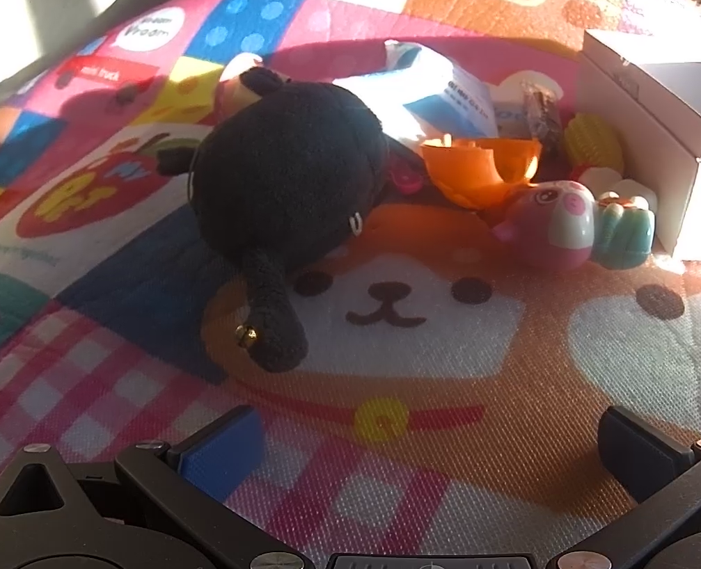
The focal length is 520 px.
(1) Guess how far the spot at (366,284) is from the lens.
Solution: 21.6 cm or so.
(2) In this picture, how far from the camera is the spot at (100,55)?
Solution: 48.5 cm or so.
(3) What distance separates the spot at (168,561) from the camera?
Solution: It's about 6.1 cm away.
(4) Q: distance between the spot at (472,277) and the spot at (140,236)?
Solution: Close to 17.3 cm.
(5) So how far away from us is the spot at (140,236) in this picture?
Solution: Looks like 26.3 cm.
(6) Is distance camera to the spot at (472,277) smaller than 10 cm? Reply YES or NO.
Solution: NO
